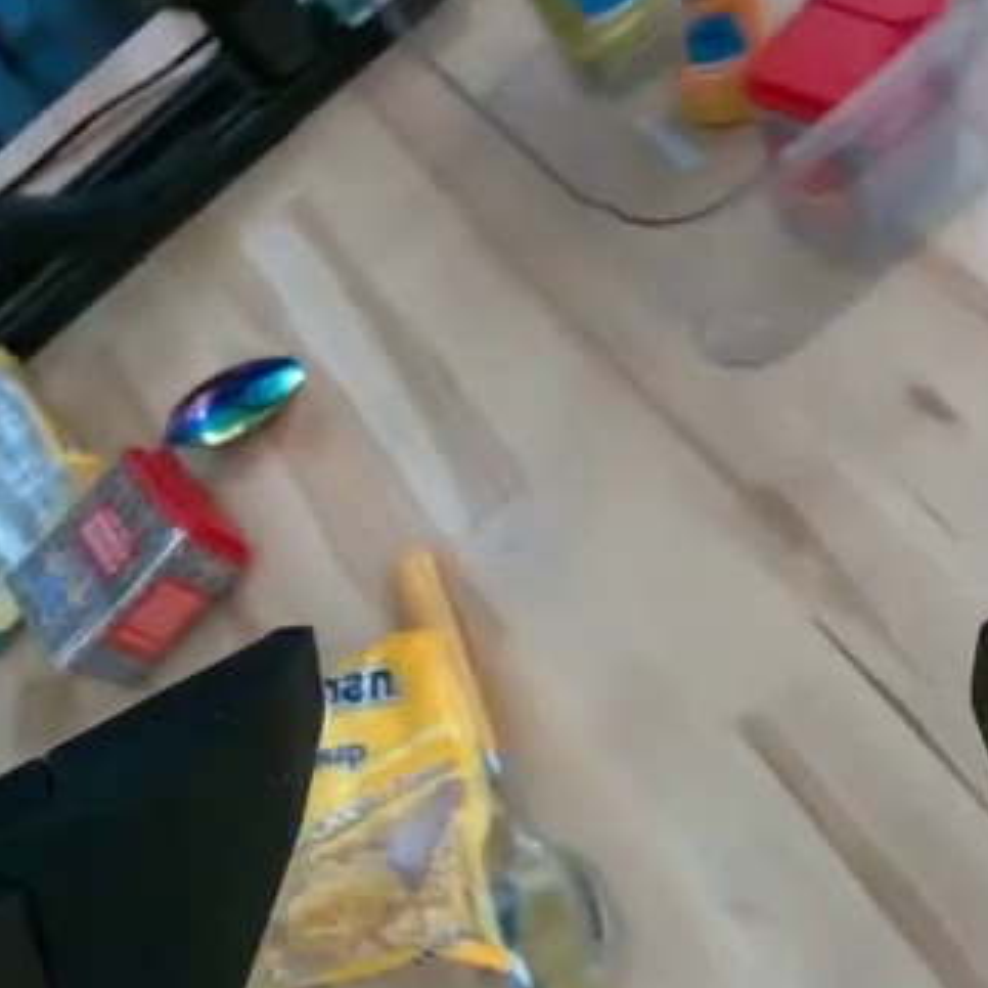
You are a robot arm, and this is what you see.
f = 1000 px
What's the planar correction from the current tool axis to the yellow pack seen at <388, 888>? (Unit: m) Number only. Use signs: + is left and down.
0.072, 0.170
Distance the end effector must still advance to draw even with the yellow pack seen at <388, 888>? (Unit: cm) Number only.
16.1
